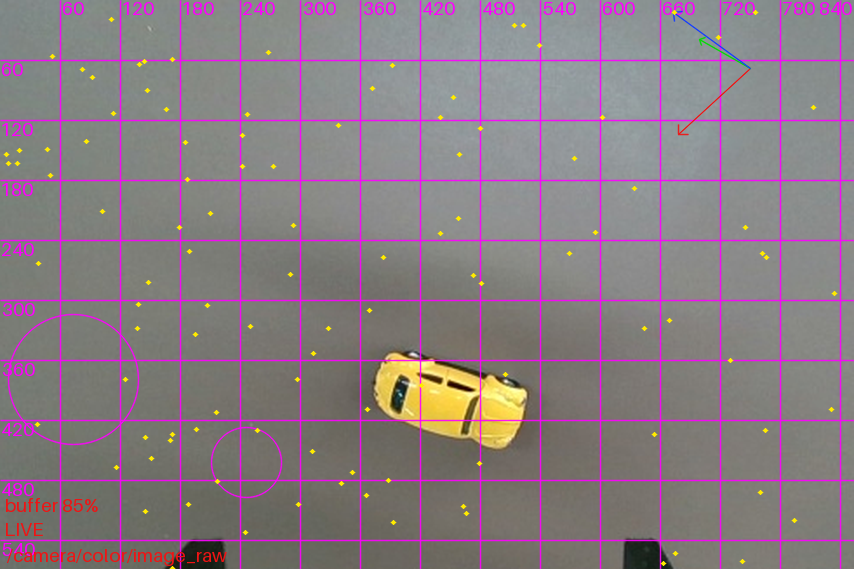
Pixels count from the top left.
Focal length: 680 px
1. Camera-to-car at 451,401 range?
About 45.1 centimeters
